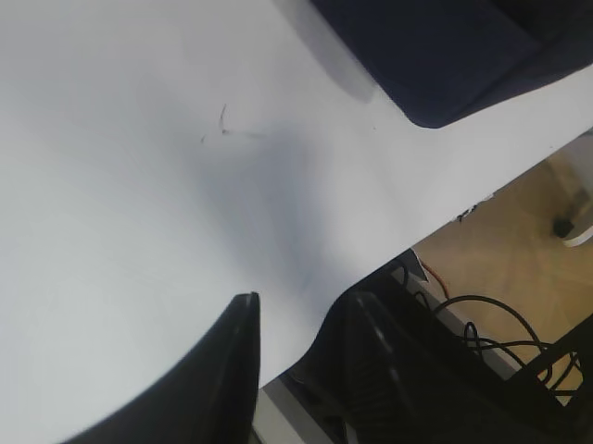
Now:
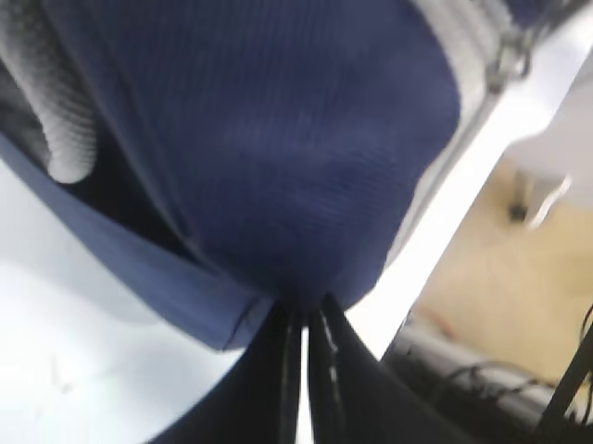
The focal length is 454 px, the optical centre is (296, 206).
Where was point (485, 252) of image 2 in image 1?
[515, 250]
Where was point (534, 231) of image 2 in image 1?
[567, 251]
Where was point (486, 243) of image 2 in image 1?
[519, 243]
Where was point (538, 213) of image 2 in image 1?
[582, 234]
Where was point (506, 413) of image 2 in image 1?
[484, 360]
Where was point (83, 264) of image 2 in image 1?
[262, 48]
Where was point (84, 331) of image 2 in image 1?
[247, 97]
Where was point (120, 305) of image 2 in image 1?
[276, 91]
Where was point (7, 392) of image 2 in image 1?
[185, 113]
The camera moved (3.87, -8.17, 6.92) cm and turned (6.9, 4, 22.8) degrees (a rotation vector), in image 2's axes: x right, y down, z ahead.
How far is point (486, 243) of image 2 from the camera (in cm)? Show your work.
In image 1: (519, 243)
Lens distortion: small
Without the rotation = (519, 243) rotated by (-6.9, -4, -22.8) degrees = (490, 214)
Parallax in y = 214 - 243 = -29 px
Pixels from centre = 214 - 206 = 8 px
Depth = (focal length × move down - pixels from centre × move ahead) / parallax = (454 × (-8.17) - 8 × 6.92) / (-29) = (-3709.18 - 55.36) / (-29) = -3764.54 / (-29) = 129.8 cm
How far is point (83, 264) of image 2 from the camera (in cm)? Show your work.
In image 1: (262, 48)
Lens distortion: small
Without the rotation = (262, 48) rotated by (-6.9, -4, -22.8) degrees = (185, 135)
Parallax in y = 135 - 264 = -129 px
Pixels from centre = 135 - 206 = -71 px
Depth = (focal length × move down - pixels from centre × move ahead) / parallax = (454 × (-8.17) - (-71) × 6.92) / (-129) = (-3709.18 - (-491.32)) / (-129) = -3217.86 / (-129) = 24.9 cm
